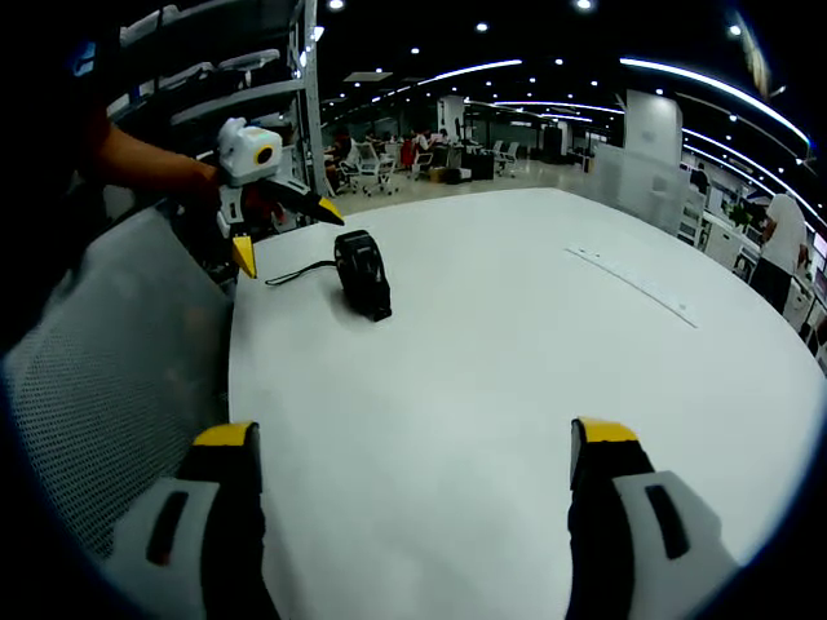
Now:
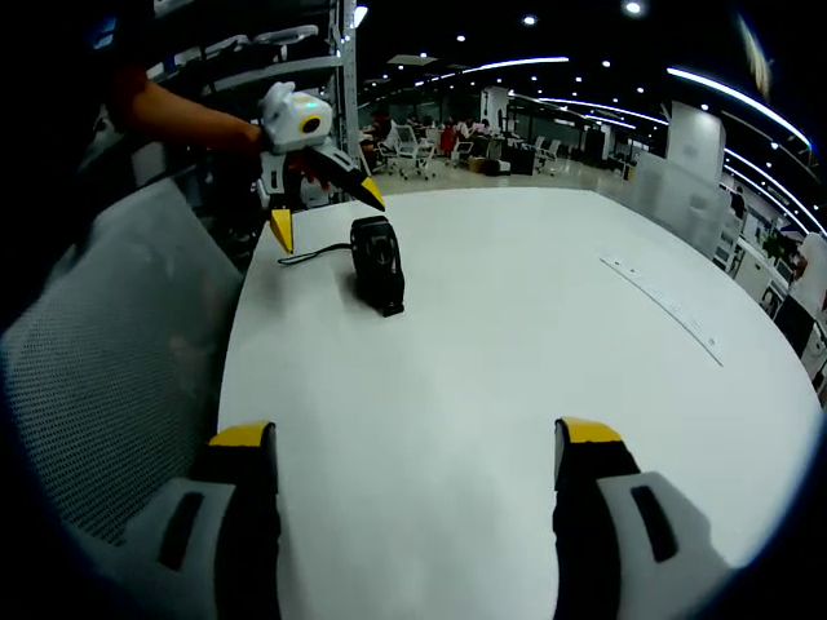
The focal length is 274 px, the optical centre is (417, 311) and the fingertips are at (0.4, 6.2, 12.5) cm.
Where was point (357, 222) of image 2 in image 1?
[341, 238]
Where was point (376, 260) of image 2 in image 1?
[363, 270]
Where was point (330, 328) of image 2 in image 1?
[324, 338]
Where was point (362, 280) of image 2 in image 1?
[348, 292]
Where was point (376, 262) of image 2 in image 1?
[363, 272]
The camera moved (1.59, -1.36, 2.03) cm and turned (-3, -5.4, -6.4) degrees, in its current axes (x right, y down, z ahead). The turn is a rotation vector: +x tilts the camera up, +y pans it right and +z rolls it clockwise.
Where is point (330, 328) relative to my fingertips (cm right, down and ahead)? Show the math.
Match in image 1: (324, 338)
Lens distortion: small
Without the rotation = (324, 338) rotated by (3, 5.4, 6.4) degrees = (351, 314)
Disparity in x = 351 - 330 = 21 px
Pixels from centre = 351 - 417 = -66 px
Depth = (focal length * move right - pixels from centre * move ahead) / disparity = (274 * 1.59 - (-66) * 2.03) / 21 = (435.66 - (-133.98)) / 21 = 569.64 / 21 = 27.1 cm
Right of the camera ~ -8.9 cm
Down from the camera ~ 1.8 cm
From the fingertips = (right, down, depth) - fingertips = (-8.9, 1.8, 27.1) - (0.4, 6.2, 12.5) = (-9.3, -4.4, 14.6) cm
If I closed now, would that point be between the fingertips? no
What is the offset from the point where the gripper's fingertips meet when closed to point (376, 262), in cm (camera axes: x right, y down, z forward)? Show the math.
Match in image 1: (363, 272)
Lens distortion: small
Without the rotation = (363, 272) rotated by (3, 5.4, 6.4) degrees = (394, 254)
Disparity in x = 394 - 376 = 18 px
Pixels from centre = 394 - 417 = -23 px
Depth = (focal length * move right - pixels from centre * move ahead) / disparity = (274 * 1.59 - (-23) * 2.03) / 18 = (435.66 - (-46.69)) / 18 = 482.35 / 18 = 26.8 cm
Right of the camera = (x - centre x) * depth / focal length = (376 - 417) * 26.8 / 274 = -4.0 cm
Down from the camera = (y - centre y) * depth / focal length = (262 - 311) * 26.8 / 274 = -4.8 cm
From the fingertips = (right, down, depth) - fingertips = (-4.0, -4.8, 26.8) - (0.4, 6.2, 12.5) = (-4.4, -11.0, 14.3) cm
If I closed now, would that point be between the fingertips? no
